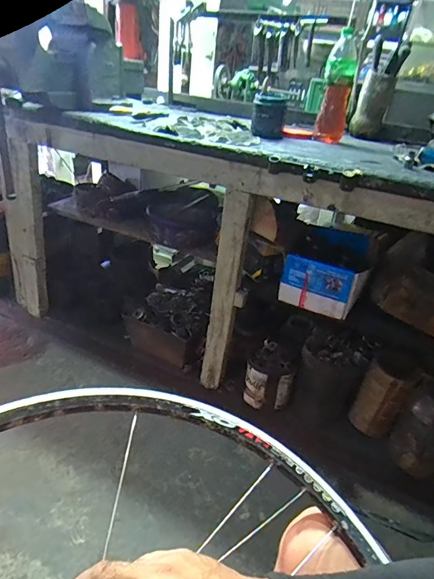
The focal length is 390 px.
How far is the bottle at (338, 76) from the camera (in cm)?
105.7
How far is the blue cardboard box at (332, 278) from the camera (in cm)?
113.2
